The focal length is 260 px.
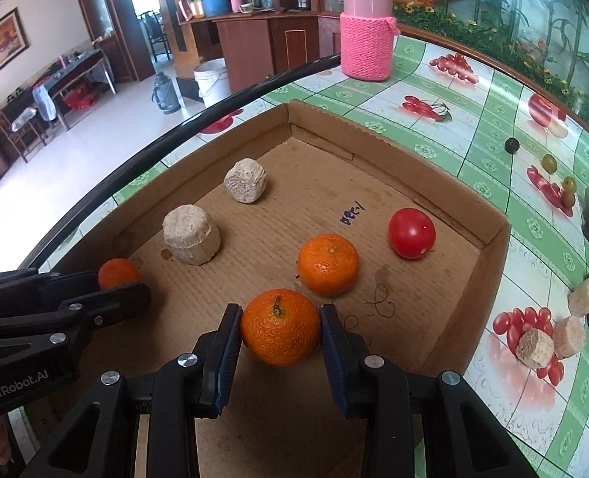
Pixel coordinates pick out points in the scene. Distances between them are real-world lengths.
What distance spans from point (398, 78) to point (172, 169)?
0.362m

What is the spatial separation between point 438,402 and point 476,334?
0.054 metres

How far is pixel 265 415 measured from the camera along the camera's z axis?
0.354ft

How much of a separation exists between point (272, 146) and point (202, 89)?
1.720 metres

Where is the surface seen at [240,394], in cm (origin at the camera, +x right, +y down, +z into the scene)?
(-2.6, 7.9, 11.4)

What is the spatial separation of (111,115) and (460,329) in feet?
9.954

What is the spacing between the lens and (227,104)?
27.0 cm

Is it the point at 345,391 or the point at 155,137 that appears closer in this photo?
the point at 345,391

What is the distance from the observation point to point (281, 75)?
31.4 centimetres

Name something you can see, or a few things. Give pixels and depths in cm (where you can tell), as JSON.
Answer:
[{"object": "pink knit-covered jar", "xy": [367, 36], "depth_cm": 25.6}, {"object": "loose orange", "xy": [328, 264], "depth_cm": 12.8}, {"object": "red tomato", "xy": [412, 233], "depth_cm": 13.9}, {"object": "fruit-print tablecloth", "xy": [535, 385]}]

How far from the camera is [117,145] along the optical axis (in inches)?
63.81

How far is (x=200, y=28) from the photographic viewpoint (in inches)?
52.37

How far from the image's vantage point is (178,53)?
1.590m

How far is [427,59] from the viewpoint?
0.347 metres

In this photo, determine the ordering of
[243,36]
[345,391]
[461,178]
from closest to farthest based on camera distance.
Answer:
[345,391] < [461,178] < [243,36]

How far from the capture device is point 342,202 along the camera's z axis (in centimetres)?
18.3

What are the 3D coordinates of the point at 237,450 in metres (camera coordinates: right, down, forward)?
(-0.026, 0.105, 0.097)
